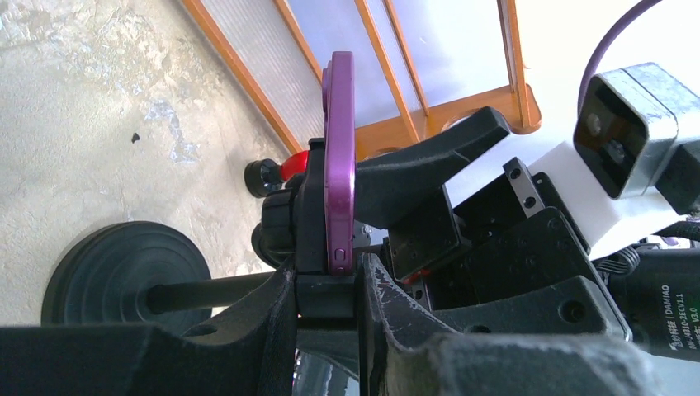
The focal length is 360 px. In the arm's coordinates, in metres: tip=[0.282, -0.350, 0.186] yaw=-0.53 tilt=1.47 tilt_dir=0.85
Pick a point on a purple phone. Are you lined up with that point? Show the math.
Purple phone: pixel (338, 73)
Spot straight below the gripper: (99, 305)
Gap right in the picture: about -0.056 m (measured in the arm's xy plane; from this camera angle, the point appears right of the landing spot)
Gap up in the picture: about 0.037 m
Picture right, in the arm's axes = (cos(yaw), sin(yaw)) = (cos(-0.53), sin(-0.53)) = (0.863, -0.506)
Picture up, in the arm's axes = (-sin(yaw), cos(yaw)) = (0.506, 0.863)
Move = gap right * picture right + gap up * picture up = -0.056 * (0.863, -0.506) + 0.037 * (0.506, 0.863) = (-0.030, 0.060) m
Goal = tip + move = (0.282, -0.350) + (-0.030, 0.060) = (0.252, -0.290) m
Distance to move = sqrt((-0.030)^2 + 0.060^2) = 0.067 m
Lined up (within 0.02 m)? 0.067 >= 0.02, so no
